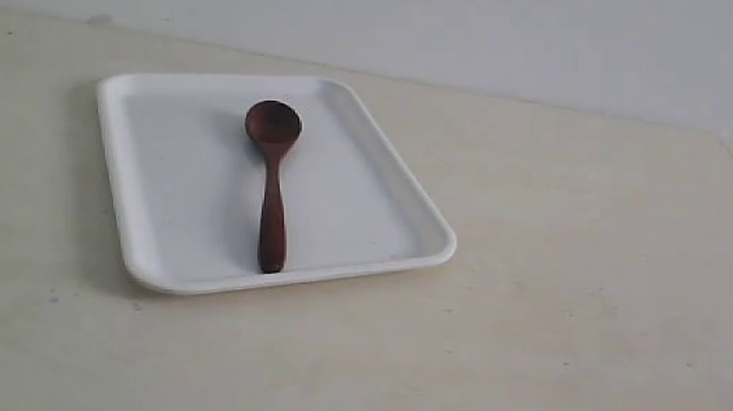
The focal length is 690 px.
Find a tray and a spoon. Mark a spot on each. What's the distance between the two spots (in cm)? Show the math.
Tray: pixel (183, 161), depth ≈ 47.2 cm
Spoon: pixel (273, 126), depth ≈ 50.8 cm
Gap across the image ≈ 6.1 cm
Depth gap = 50.8 − 47.2 = 3.6 cm
Total distance = √(gap across the image² + depth gap²) = √(6.1² + 3.6²) = 7.1 cm
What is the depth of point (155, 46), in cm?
60.5
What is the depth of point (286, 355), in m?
0.356
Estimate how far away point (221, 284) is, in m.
0.372
